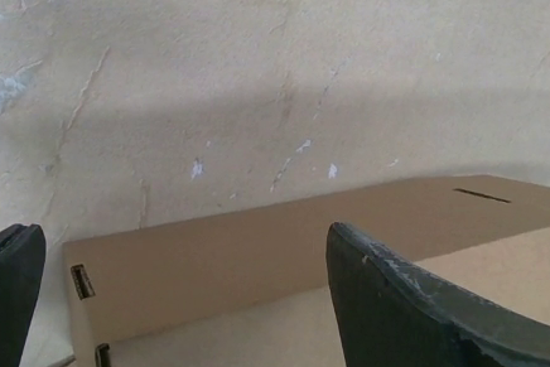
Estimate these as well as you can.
1. The cardboard seen at [208, 341]: nearer than 7.1 cm to the end effector's fingertips? (Y/N)
Y.
